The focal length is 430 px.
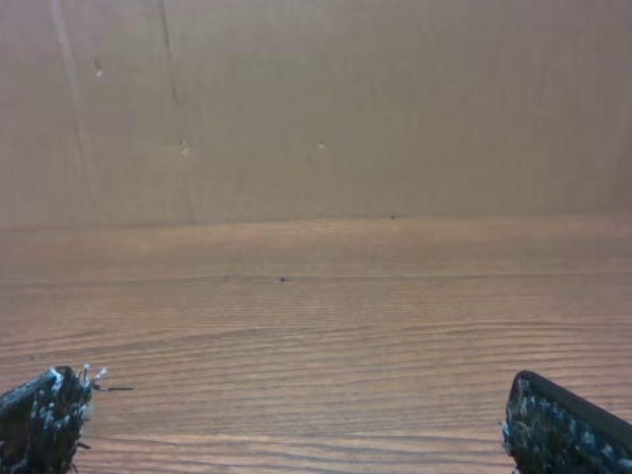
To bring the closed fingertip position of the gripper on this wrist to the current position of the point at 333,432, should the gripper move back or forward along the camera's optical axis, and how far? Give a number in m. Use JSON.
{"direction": "forward", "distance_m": 0.206}

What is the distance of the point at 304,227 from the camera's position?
1.992 feet

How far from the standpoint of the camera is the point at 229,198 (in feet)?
2.042

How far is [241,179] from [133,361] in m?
0.313

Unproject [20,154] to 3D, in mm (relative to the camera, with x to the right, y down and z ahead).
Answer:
(-423, -118, 592)

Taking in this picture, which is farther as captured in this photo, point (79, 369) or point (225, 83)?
point (225, 83)

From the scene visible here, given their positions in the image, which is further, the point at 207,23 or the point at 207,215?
the point at 207,215

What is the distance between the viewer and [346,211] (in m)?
0.631

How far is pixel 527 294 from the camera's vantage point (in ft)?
1.451

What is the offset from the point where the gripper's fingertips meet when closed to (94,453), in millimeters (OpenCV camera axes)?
(-150, 115, 193)

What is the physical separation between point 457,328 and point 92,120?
53.0 cm

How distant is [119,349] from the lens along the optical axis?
0.384 metres

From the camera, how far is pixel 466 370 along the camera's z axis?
350mm

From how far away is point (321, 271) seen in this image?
1.627 feet

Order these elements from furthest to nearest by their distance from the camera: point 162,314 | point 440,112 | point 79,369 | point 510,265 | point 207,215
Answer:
point 207,215
point 440,112
point 510,265
point 162,314
point 79,369

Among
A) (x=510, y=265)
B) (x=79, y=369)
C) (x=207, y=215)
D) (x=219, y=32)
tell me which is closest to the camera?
(x=79, y=369)

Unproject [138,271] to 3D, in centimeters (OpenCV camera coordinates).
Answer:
(-21.4, 4.2, 51.0)

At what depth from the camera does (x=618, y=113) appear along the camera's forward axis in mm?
575

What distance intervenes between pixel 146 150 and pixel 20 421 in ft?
1.886

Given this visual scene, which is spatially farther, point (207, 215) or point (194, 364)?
point (207, 215)

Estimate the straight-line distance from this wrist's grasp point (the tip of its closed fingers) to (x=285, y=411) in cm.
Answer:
24.4

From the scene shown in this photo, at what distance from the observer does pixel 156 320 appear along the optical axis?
422mm

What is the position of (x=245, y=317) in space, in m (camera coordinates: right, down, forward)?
(-0.070, 0.080, 0.422)

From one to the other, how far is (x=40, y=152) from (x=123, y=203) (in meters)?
0.132

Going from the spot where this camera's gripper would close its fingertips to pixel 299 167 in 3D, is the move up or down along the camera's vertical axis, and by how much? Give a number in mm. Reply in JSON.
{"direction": "up", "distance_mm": 132}

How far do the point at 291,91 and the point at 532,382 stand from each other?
527mm

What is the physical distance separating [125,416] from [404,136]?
465mm
